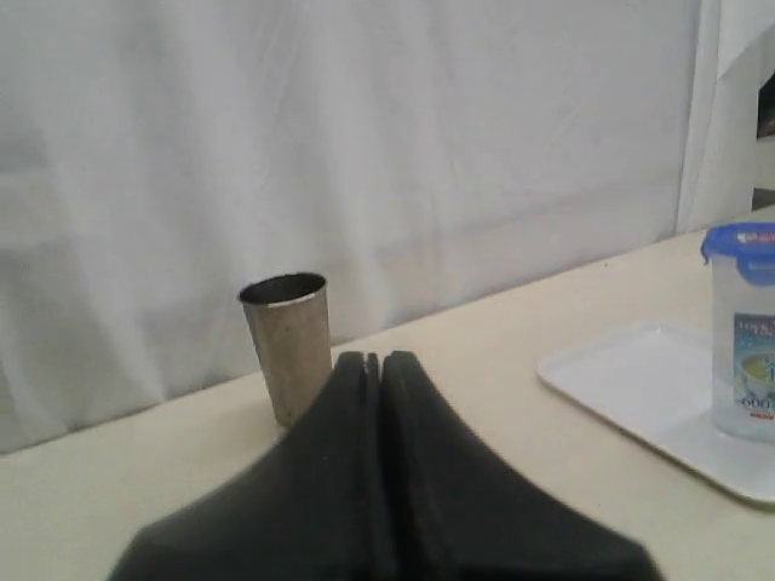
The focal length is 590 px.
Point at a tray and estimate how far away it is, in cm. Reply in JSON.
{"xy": [643, 386], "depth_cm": 59.9}
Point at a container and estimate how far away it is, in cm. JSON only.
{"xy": [747, 351], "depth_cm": 47.7}
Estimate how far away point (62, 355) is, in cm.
63.8
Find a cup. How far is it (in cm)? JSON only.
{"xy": [290, 345], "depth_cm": 56.5}
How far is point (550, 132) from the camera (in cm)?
86.3
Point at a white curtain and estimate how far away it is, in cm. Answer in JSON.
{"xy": [363, 145], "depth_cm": 73.7}
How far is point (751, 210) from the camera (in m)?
1.112
